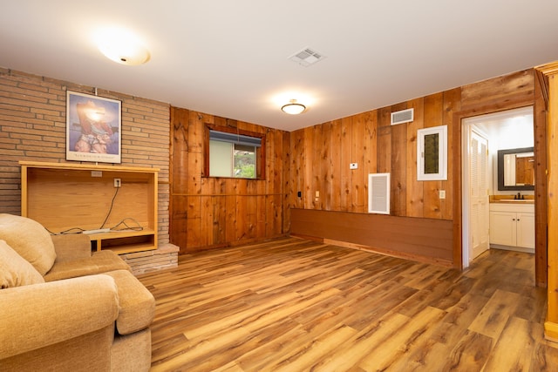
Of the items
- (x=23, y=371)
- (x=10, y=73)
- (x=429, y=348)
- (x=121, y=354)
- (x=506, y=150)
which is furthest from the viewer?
(x=506, y=150)

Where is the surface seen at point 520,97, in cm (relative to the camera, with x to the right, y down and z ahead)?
(296, -109, 300)

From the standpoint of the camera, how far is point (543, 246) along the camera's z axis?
2.80 meters

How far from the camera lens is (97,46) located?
2.50 m

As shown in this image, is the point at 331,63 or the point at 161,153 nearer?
the point at 331,63

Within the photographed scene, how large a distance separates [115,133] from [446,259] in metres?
5.25

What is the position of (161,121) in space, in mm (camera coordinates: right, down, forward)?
(-1974, -1086, 4105)

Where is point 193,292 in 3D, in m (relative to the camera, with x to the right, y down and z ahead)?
(-0.94, 1.17, 2.69)

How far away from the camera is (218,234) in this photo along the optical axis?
191 inches

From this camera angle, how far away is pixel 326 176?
209 inches

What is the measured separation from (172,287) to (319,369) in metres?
1.97

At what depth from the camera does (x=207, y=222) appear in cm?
474

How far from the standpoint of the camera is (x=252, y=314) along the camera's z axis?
2.22 meters

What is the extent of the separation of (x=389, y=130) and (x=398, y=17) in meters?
2.42

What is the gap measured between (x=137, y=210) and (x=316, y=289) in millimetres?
2987

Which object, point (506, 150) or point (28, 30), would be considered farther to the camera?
point (506, 150)

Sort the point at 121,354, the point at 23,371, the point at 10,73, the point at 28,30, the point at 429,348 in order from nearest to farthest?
the point at 23,371
the point at 121,354
the point at 429,348
the point at 28,30
the point at 10,73

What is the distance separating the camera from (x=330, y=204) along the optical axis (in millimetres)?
5246

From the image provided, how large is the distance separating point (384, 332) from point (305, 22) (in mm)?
2671

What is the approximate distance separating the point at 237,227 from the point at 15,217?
3468 millimetres

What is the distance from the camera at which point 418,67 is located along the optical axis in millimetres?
2928

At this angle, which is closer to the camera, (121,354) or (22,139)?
(121,354)

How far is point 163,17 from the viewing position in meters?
2.08
